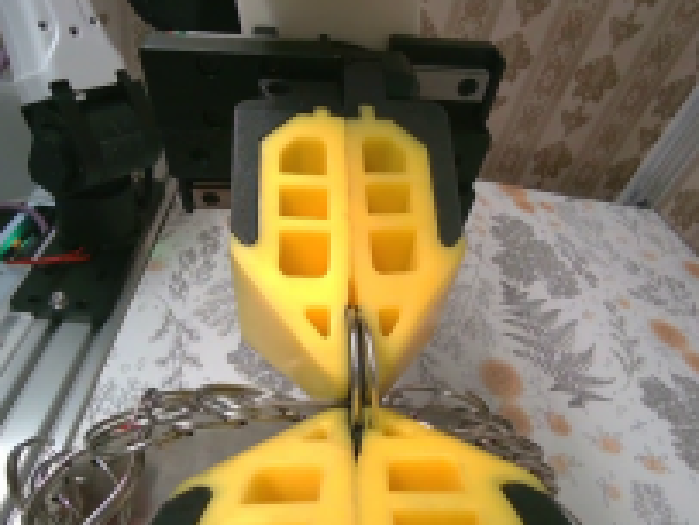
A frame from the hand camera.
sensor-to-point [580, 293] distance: 0.528 meters.
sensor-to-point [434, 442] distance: 0.076 meters.
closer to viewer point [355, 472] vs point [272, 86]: Point [355, 472].
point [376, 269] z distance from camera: 0.107 meters.
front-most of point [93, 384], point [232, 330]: Point [93, 384].
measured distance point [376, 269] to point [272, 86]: 0.054 meters.
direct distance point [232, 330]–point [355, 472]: 0.333 meters.
